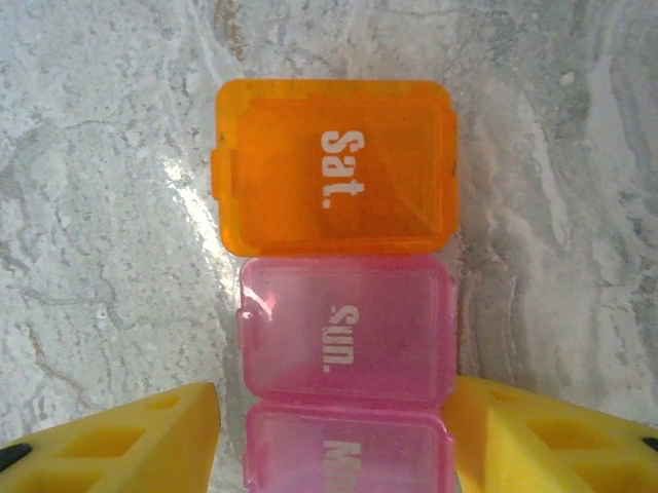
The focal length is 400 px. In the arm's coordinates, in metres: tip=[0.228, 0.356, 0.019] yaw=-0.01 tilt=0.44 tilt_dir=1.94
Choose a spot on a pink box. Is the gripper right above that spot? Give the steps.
Pink box: at (345, 329)
Going straight down, the gripper lands at: (334, 398)
Offset right in the image ≈ 0.005 m
Offset up in the image ≈ 0.020 m
Image right, in the arm's axes = (cos(yaw), sin(yaw)) = (cos(-0.01), sin(-0.01)) = (1.000, -0.010)
Image up, in the arm's axes = (-sin(yaw), cos(yaw)) = (0.010, 1.000)
Move = offset right × image right + offset up × image up = 0.005 × (1.000, -0.010) + 0.020 × (0.010, 1.000) = (0.005, 0.020) m
New position = tip + move = (0.228, 0.356) + (0.005, 0.020) = (0.233, 0.376) m
Length of the move = √(0.005² + 0.020²) = 0.021 m
Lined up (within 0.02 m)? 0.021 ≥ 0.02, so no
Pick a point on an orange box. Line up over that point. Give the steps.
Orange box: at (330, 166)
Going straight down, the gripper lands at: (334, 398)
Offset right in the image ≈ 0.003 m
Offset up in the image ≈ 0.051 m
Image right, in the arm's axes = (cos(yaw), sin(yaw)) = (cos(-0.01), sin(-0.01)) = (1.000, -0.010)
Image up, in the arm's axes = (-sin(yaw), cos(yaw)) = (0.010, 1.000)
Move = offset right × image right + offset up × image up = 0.003 × (1.000, -0.010) + 0.051 × (0.010, 1.000) = (0.004, 0.051) m
New position = tip + move = (0.228, 0.356) + (0.004, 0.051) = (0.232, 0.407) m
Length of the move = √(0.004² + 0.051²) = 0.051 m
Already lined up (within 0.02 m)? 0.051 ≥ 0.02, so no
